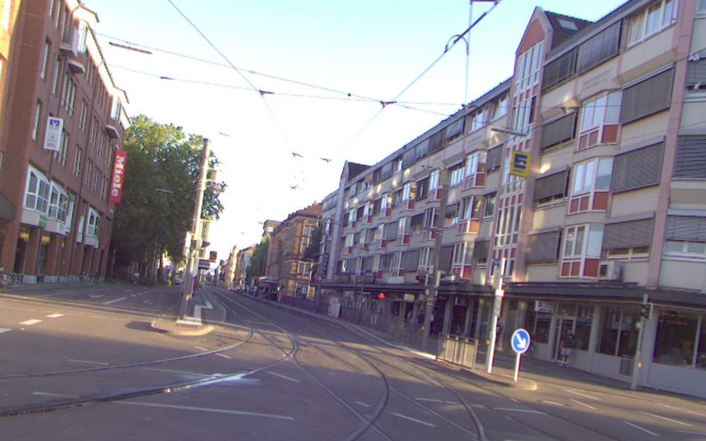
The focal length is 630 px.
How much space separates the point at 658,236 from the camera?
84.8 feet

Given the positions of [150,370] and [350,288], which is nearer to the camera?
[150,370]

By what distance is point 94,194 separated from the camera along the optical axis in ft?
174

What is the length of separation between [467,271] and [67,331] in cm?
3249

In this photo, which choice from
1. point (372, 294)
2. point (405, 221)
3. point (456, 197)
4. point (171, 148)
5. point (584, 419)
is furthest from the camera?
point (171, 148)

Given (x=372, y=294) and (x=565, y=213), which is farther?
(x=372, y=294)

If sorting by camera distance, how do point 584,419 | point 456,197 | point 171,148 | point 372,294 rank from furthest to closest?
point 171,148, point 372,294, point 456,197, point 584,419

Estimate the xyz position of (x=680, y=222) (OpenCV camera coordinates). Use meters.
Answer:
(12.51, 0.20, 25.67)

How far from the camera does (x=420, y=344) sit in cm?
2797

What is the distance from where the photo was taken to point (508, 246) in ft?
122

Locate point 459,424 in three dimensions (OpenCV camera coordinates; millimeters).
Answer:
(1567, 2910, 9222)

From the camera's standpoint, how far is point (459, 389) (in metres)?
13.8

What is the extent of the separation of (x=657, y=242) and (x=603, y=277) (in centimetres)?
318

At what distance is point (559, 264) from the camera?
32967 mm

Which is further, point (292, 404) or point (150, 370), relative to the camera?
point (150, 370)

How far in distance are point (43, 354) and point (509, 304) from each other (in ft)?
102

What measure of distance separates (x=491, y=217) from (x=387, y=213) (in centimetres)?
2234

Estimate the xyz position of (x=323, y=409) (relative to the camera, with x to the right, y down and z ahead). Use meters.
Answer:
(-0.41, 2.52, 8.51)

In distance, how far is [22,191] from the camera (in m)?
31.9

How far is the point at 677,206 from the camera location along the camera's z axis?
25932 millimetres

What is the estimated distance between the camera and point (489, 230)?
1626 inches

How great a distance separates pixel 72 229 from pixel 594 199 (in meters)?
35.7

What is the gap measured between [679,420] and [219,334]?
39.9 ft
